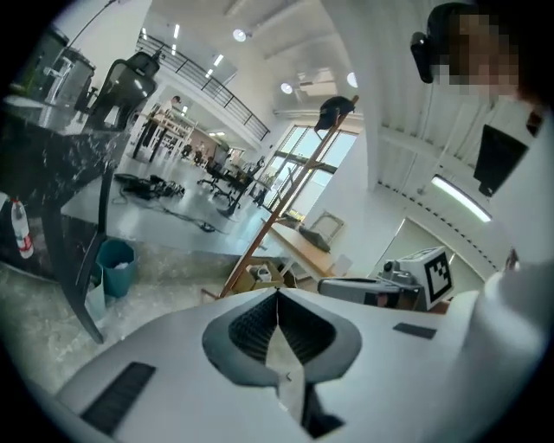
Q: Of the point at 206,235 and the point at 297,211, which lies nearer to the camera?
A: the point at 206,235
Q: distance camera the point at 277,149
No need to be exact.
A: 604 centimetres
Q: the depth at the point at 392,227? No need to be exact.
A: 265 centimetres
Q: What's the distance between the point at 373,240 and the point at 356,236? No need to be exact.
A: 46 centimetres
